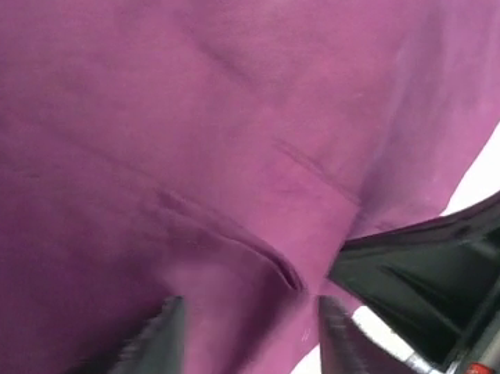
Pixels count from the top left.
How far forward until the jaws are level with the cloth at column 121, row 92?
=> 3.5 centimeters
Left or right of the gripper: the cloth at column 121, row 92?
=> left
